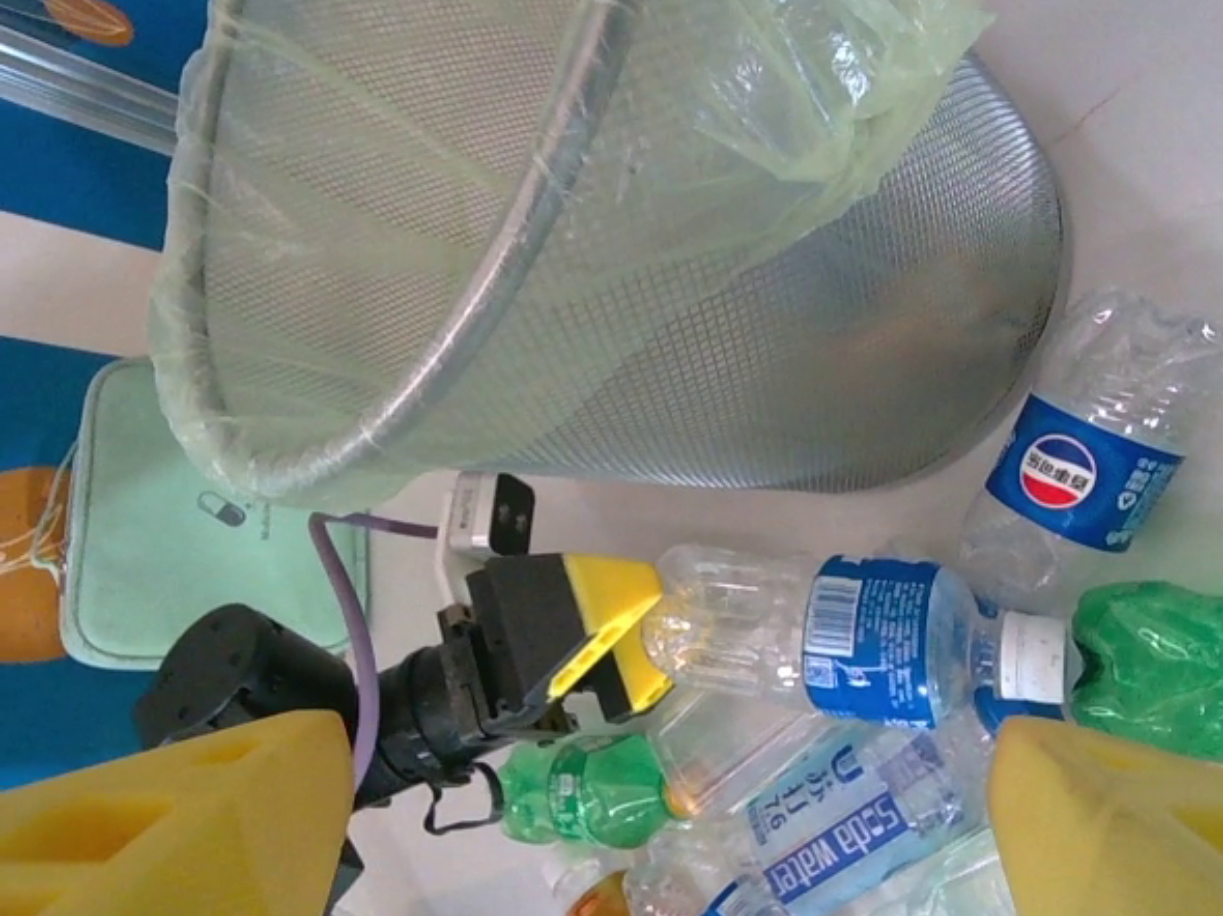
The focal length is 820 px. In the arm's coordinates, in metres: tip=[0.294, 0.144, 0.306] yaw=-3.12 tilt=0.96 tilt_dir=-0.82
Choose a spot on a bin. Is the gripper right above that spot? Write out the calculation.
Bin: pixel (790, 359)
Where the gripper would land: (1163, 670)
Gap right in the image ≈ -0.064 m
Gap up in the image ≈ 0.090 m
Image right, in the arm's axes = (cos(yaw), sin(yaw)) = (cos(-3.12), sin(-3.12)) = (-1.000, -0.022)
Image up, in the arm's axes = (-sin(yaw), cos(yaw)) = (0.022, -1.000)
Move = gap right × image right + gap up × image up = -0.064 × (-1.000, -0.022) + 0.090 × (0.022, -1.000) = (0.066, -0.089) m
Target = tip + move = (0.294, 0.144) + (0.066, -0.089) = (0.360, 0.055) m
Length of the move = √(0.066² + (-0.089)²) = 0.111 m
Lined up (within 0.02 m)? 0.111 ≥ 0.02, so no
